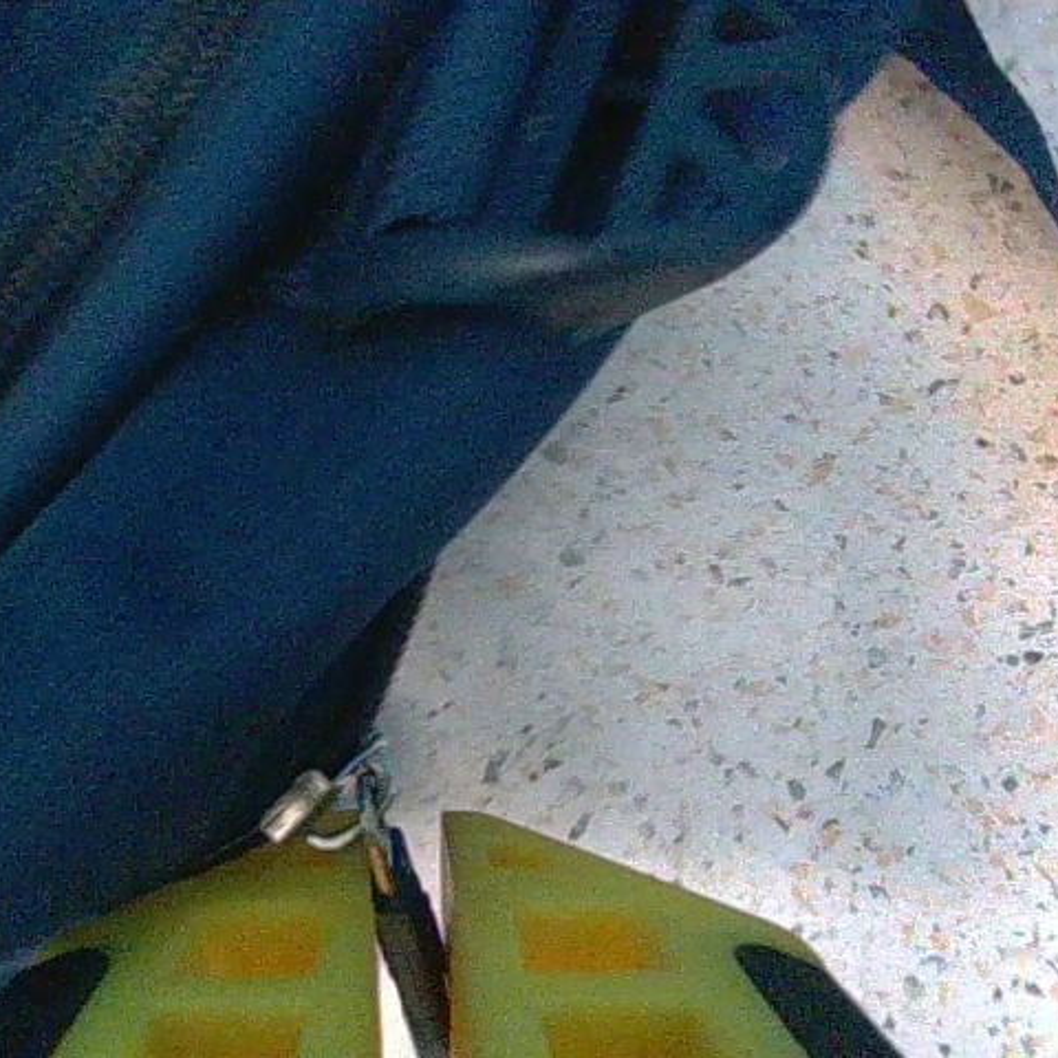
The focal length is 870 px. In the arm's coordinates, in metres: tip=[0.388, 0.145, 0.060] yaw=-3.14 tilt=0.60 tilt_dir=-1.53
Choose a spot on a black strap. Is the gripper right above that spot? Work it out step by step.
Black strap: at (946, 45)
Spot straight below the gripper: (424, 795)
Error right in the picture ≈ 0.086 m
Error up in the picture ≈ 0.119 m
Picture right, in the arm's axes = (cos(yaw), sin(yaw)) = (cos(-3.14), sin(-3.14)) = (-1.000, -0.002)
Picture up, in the arm's axes = (-sin(yaw), cos(yaw)) = (0.002, -1.000)
Move = error right · picture right + error up · picture up = 0.086 · (-1.000, -0.002) + 0.119 · (0.002, -1.000) = (-0.086, -0.119) m
Goal = tip + move = (0.388, 0.145) + (-0.086, -0.119) = (0.302, 0.026) m
Length of the move = √((-0.086)² + (-0.119)²) = 0.147 m
Lined up (within 0.02 m)? 0.147 ≥ 0.02, so no
